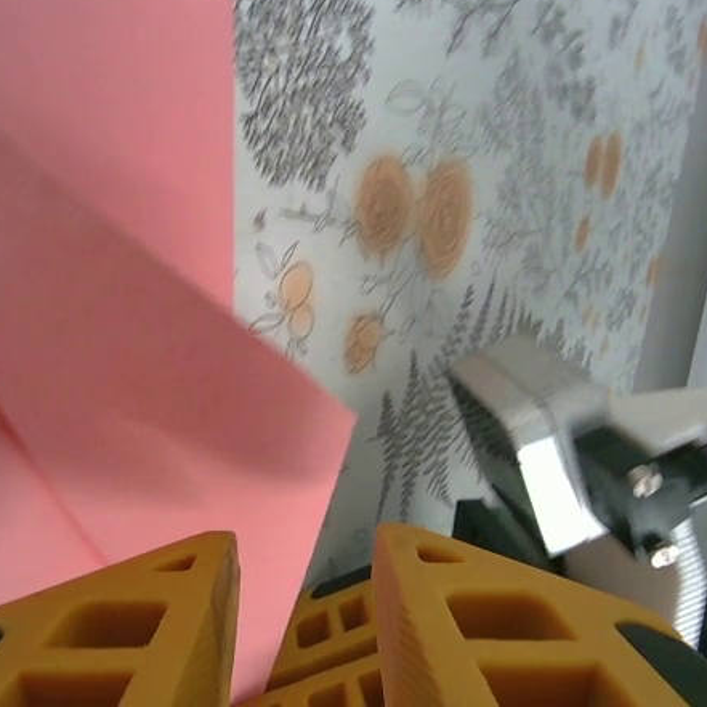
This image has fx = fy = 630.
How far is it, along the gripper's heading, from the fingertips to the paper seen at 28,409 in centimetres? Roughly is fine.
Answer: 2 cm.
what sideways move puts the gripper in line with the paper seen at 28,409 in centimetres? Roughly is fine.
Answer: Left 5 cm.
